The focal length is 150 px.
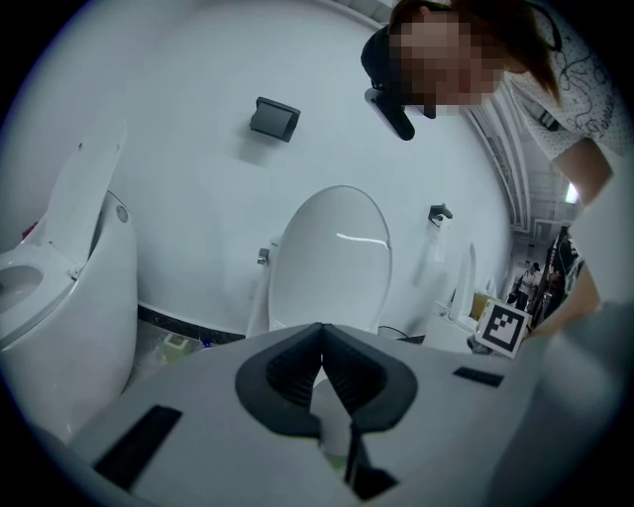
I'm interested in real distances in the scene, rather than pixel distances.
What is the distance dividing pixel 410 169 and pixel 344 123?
0.479 meters

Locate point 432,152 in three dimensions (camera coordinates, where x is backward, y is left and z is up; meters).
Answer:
(-0.791, -0.808, 0.719)

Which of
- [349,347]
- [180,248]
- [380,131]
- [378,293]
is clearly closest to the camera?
[349,347]

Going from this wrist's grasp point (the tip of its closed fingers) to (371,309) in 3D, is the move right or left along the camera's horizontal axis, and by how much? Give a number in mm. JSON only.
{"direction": "right", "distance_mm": 152}

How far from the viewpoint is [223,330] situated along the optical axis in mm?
595

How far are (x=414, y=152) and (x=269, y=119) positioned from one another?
33.72 inches

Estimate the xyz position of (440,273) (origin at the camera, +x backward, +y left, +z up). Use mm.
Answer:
(-1046, -1017, -178)

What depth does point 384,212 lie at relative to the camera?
2.445 feet

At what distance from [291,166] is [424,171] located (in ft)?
2.810

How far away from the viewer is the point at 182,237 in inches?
19.06

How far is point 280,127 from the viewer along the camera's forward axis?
44.0 cm

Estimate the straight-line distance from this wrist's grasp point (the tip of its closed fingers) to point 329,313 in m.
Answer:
0.291

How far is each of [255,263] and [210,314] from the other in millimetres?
329

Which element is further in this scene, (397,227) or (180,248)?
(397,227)

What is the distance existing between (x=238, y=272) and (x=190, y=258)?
214mm

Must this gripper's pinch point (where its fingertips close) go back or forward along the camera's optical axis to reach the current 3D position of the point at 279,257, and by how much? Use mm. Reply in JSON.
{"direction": "forward", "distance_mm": 219}

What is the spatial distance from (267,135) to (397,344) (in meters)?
0.735

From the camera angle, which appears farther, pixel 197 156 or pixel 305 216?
pixel 197 156

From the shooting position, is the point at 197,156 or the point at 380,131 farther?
the point at 380,131

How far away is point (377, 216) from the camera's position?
43.7 centimetres

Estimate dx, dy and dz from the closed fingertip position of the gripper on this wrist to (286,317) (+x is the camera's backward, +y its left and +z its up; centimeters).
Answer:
(-22.6, 8.5, -10.2)

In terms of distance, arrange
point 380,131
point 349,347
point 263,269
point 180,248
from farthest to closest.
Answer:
point 380,131
point 180,248
point 263,269
point 349,347

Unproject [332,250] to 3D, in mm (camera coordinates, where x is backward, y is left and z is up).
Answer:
(-382, -34, 7)

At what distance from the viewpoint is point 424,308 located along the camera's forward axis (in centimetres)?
105.9

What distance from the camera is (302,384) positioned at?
7.5cm

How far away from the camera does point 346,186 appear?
0.401 meters

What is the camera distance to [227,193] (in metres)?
0.513
